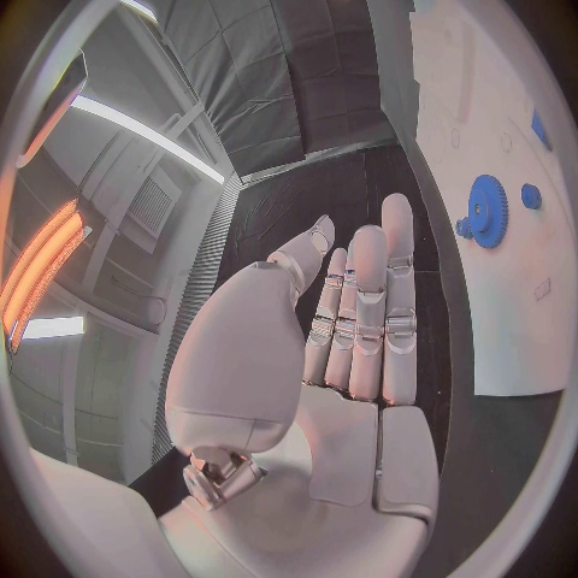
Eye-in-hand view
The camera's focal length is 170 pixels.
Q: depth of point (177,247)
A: 60.8 inches.
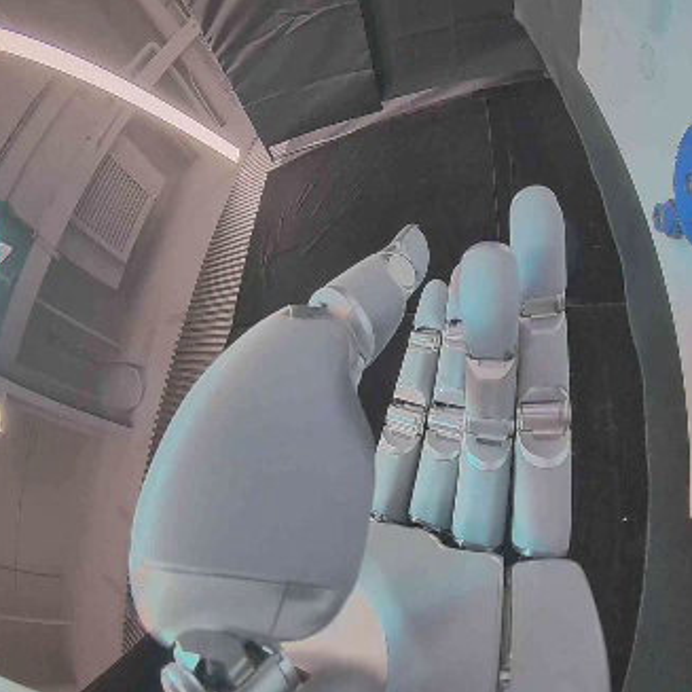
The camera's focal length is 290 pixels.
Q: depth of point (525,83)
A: 32.8 inches.
